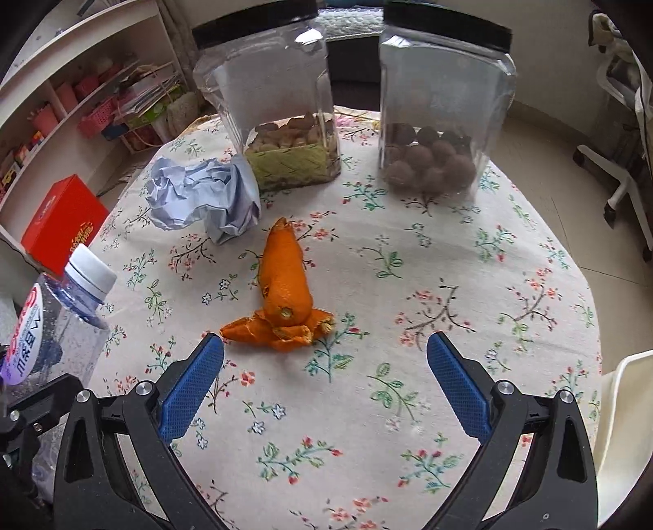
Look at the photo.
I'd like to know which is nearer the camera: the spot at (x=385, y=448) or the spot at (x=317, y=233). The spot at (x=385, y=448), by the look of it.
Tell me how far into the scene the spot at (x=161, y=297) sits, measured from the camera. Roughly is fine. Depth: 18 cm.
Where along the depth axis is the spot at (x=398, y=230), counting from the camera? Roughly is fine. The camera is 19 cm from the spot at (x=398, y=230).
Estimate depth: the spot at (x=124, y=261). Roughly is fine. About 21 cm.
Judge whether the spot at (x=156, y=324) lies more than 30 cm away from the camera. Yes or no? no
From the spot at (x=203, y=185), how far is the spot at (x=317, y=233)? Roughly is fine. Estimated: 9 cm.
